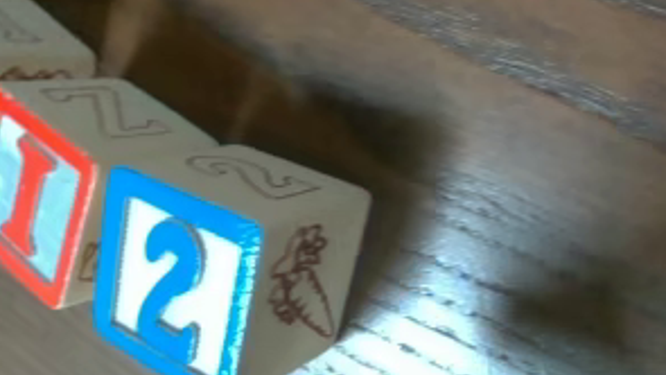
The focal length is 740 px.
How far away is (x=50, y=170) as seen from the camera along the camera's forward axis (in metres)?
0.115

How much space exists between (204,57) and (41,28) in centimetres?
3.9

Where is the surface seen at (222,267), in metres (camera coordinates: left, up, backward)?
(0.015, -0.011, -0.098)

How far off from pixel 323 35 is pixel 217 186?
33 mm

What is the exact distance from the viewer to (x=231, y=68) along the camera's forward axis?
5.19 inches

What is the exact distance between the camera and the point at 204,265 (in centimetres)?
10.0

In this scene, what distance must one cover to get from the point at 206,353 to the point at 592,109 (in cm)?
6.2

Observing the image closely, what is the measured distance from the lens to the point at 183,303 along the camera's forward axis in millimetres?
103

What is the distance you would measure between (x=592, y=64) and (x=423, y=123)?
0.026 m

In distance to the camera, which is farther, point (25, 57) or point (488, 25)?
point (25, 57)

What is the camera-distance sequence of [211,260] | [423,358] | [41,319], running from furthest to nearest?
[41,319] > [423,358] > [211,260]

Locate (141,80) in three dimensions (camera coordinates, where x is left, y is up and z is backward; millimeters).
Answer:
(38, 21, -144)

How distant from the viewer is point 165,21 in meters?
0.138

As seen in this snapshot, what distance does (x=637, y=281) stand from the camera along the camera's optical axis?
10.1 cm

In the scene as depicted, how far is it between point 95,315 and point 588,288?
74 mm

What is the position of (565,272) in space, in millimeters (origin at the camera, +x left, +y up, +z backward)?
(-33, -12, -106)

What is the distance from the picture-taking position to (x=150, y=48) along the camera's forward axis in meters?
0.141

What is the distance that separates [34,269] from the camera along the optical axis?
12.1cm

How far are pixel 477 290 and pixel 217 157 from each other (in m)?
0.046

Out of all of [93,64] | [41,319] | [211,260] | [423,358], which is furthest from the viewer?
[41,319]

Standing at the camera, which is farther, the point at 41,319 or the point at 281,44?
the point at 41,319

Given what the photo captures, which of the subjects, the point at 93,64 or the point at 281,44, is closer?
the point at 281,44

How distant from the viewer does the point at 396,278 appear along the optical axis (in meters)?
0.120
